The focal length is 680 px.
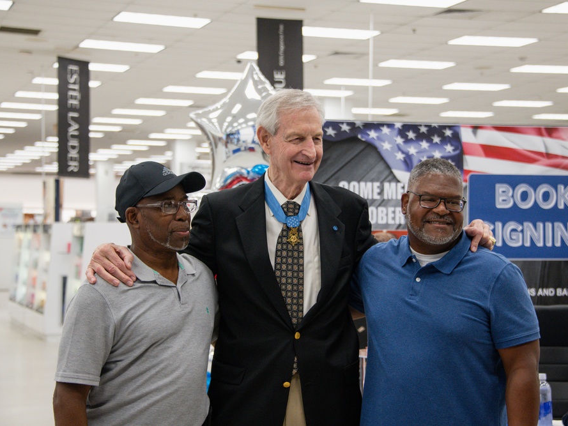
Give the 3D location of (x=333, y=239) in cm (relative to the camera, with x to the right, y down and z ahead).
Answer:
(16, 8, 213)

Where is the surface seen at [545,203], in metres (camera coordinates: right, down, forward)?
(1.58, -0.06, 4.07)

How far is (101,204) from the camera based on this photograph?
20893 mm

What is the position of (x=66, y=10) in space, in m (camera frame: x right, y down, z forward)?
(-2.70, -2.51, 8.48)

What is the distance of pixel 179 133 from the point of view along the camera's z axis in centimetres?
1950

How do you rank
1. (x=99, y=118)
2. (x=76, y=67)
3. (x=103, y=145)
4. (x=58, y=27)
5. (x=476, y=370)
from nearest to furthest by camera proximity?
(x=476, y=370) < (x=58, y=27) < (x=76, y=67) < (x=99, y=118) < (x=103, y=145)

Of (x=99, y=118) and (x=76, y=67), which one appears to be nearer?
(x=76, y=67)

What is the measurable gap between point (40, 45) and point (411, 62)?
18.9 feet

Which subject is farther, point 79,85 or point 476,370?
point 79,85

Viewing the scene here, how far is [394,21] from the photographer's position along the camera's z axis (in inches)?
345

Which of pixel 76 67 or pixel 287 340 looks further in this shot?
pixel 76 67

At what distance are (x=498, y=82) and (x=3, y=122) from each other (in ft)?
39.1

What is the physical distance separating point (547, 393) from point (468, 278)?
1066 millimetres

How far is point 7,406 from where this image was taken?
663 centimetres

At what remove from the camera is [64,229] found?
10788 mm

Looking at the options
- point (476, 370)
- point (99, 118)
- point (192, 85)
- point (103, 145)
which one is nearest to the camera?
point (476, 370)

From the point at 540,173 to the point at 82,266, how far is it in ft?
24.8

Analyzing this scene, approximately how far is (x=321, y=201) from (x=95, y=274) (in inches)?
30.3

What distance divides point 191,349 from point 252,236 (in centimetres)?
43

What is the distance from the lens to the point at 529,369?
1.77 m

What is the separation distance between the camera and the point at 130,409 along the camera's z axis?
173cm

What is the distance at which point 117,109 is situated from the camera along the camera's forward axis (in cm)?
1559

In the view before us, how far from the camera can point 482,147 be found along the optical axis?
163 inches
